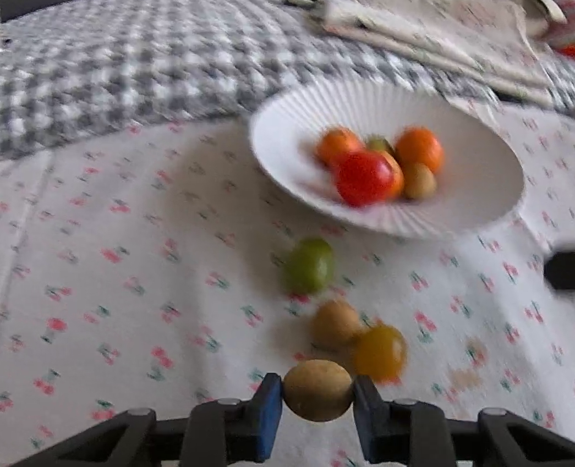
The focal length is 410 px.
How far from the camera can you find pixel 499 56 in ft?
1.53

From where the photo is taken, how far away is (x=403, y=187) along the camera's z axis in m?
0.29

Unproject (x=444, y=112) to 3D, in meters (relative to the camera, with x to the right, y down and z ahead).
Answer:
(0.145, -0.118, 0.356)

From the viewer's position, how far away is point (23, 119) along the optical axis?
1.117 feet

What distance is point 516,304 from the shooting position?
0.24 metres

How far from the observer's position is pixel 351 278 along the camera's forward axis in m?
0.25

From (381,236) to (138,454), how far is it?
232mm

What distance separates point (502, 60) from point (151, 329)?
1.704ft

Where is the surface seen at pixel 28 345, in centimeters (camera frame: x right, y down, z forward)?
(-16.2, 6.3, 21.0)

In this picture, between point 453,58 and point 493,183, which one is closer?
point 493,183

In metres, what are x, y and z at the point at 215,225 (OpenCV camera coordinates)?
(-0.049, -0.006, 0.281)

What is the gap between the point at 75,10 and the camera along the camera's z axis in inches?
23.53

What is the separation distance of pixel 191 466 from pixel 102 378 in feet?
0.52

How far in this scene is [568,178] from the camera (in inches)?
13.60

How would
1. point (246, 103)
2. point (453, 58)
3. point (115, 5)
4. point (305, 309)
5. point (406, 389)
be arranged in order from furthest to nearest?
point (115, 5), point (453, 58), point (246, 103), point (305, 309), point (406, 389)

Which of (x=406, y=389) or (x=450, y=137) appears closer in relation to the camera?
(x=406, y=389)

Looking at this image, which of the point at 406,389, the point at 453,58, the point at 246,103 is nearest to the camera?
the point at 406,389

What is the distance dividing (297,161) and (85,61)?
0.26 meters

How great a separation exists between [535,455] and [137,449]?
88 mm

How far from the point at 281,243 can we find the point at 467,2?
1.699ft

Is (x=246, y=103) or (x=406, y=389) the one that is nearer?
(x=406, y=389)

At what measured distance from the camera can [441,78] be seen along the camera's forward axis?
0.42 metres

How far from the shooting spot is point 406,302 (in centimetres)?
24.1
